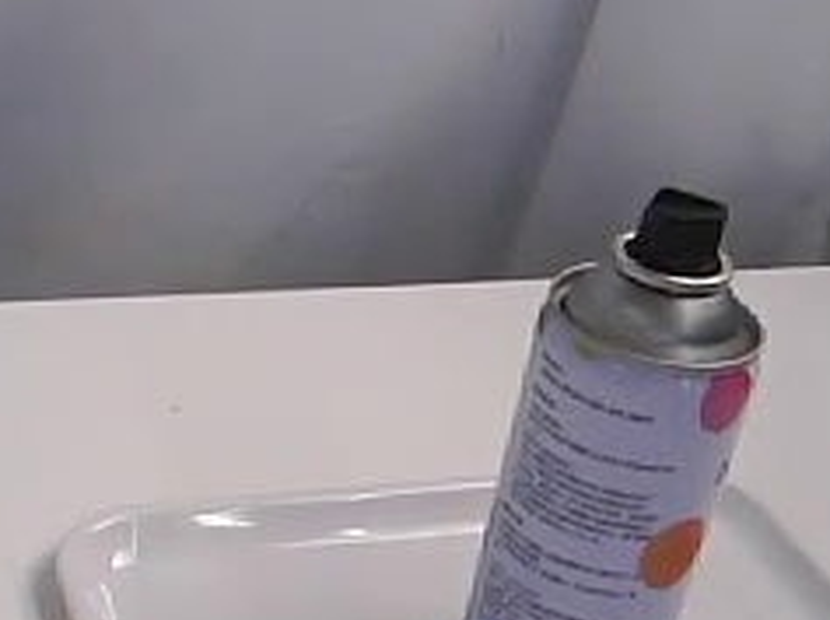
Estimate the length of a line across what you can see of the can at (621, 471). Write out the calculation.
Physical span ≈ 6.1 cm
Edge pixels: (510, 440), (718, 499)
Span in pixels = √((718 − 510)² + (499 − 440)²) = 216 px
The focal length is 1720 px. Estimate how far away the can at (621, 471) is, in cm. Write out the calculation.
Depth = focal length × physical span ÷ span in pixels = 1720 × 6.1 ÷ 216 = 48.6 cm
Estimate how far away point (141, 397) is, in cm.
69.4
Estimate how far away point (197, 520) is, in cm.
61.4
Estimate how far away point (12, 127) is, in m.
0.85
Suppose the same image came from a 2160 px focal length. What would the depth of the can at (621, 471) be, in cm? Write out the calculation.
Depth = focal length × physical span ÷ span in pixels = 2160 × 6.1 ÷ 216 = 61.0 cm
